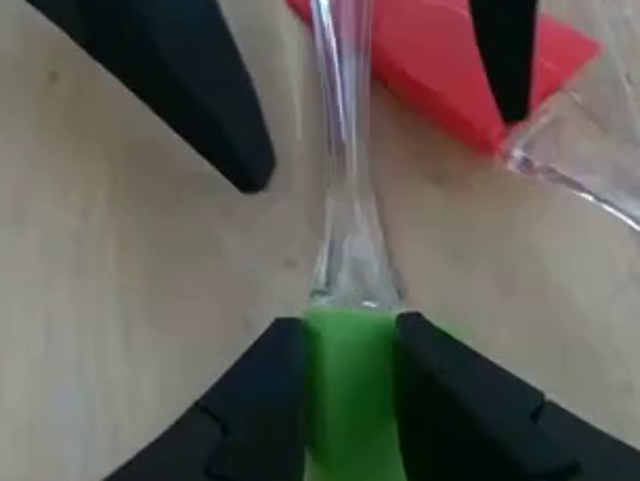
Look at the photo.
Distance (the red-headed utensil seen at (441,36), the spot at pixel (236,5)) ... 1.5 inches
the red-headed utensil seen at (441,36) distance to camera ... 4.8 inches
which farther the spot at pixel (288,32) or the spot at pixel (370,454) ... the spot at pixel (288,32)
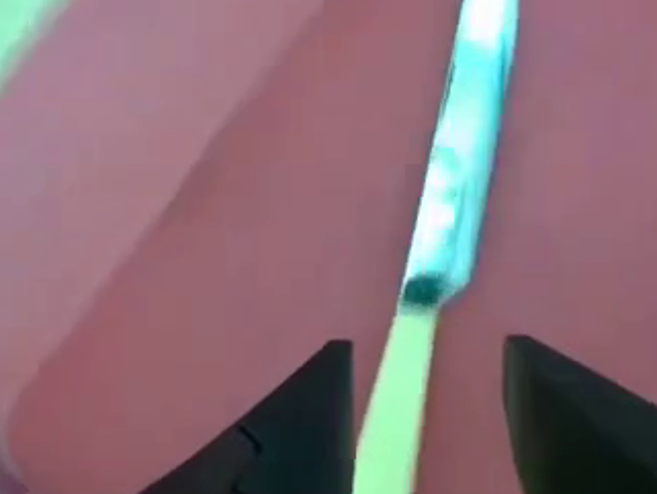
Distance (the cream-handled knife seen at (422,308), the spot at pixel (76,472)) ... 3.9 inches
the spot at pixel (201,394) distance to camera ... 6.8 inches
